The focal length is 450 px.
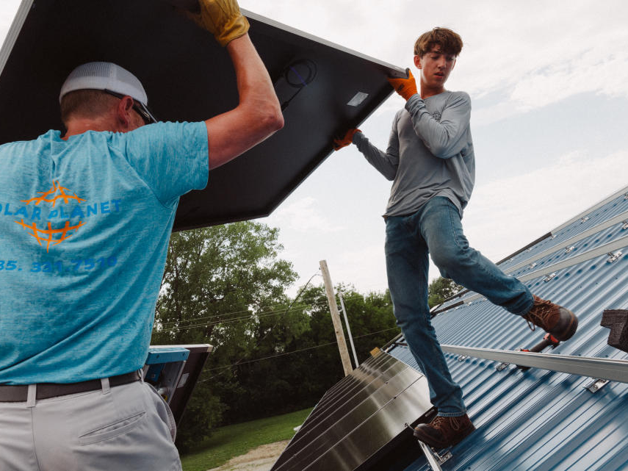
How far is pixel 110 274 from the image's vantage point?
1.38m

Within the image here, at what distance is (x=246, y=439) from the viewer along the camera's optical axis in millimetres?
28310

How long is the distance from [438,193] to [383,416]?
216 cm

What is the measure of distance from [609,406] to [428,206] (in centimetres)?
126

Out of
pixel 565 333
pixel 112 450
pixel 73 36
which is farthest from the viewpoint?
pixel 565 333

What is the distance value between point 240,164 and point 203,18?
1.21m

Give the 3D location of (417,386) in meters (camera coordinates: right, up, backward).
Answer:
(0.96, -1.40, -4.13)

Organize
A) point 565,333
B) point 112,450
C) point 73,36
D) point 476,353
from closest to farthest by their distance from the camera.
point 112,450 → point 73,36 → point 565,333 → point 476,353

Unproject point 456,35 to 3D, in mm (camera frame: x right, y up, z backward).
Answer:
(926, 1300, -2912)

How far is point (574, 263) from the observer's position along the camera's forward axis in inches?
202

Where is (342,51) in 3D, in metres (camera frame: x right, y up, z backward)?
(0.14, 0.88, -2.14)

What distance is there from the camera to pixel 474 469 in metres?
2.23

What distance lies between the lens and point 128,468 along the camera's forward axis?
4.17 ft

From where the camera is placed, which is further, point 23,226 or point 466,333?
point 466,333

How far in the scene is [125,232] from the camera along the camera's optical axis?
1426 mm

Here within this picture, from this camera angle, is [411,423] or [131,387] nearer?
[131,387]

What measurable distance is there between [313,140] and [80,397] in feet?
7.08

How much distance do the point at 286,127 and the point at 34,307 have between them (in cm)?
178

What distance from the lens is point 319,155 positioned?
3.19m

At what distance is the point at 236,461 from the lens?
21.2 metres

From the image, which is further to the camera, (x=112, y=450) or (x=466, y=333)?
(x=466, y=333)

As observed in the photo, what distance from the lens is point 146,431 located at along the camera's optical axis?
4.45ft

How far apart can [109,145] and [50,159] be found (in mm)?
195
